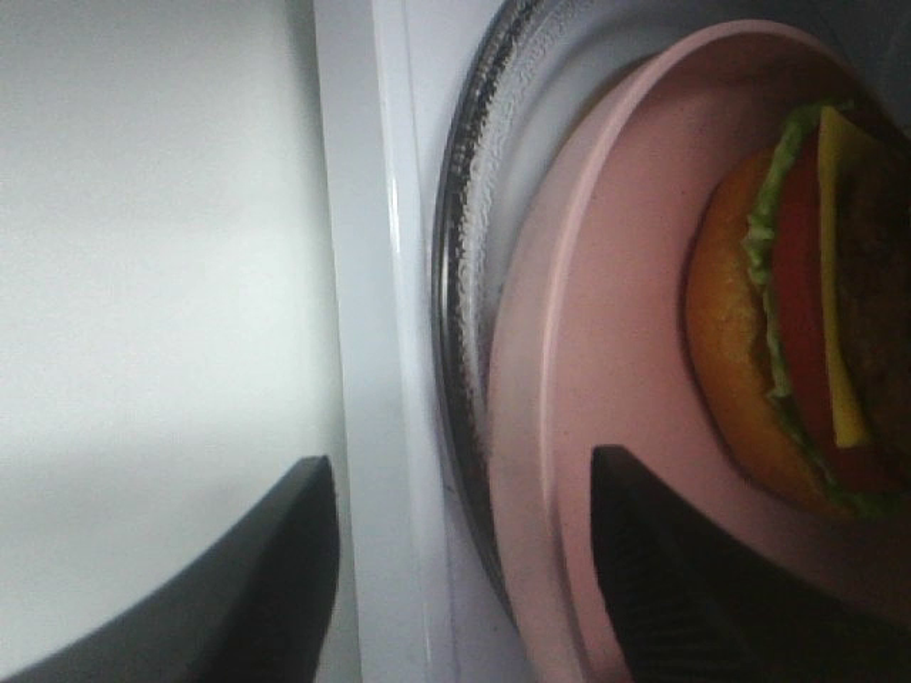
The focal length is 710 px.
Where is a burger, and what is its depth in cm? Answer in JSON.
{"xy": [799, 305], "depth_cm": 16.3}
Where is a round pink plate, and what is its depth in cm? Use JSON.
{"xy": [590, 366], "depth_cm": 17.1}
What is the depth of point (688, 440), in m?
0.19
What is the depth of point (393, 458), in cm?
14.9
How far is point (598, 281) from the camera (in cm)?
17.6
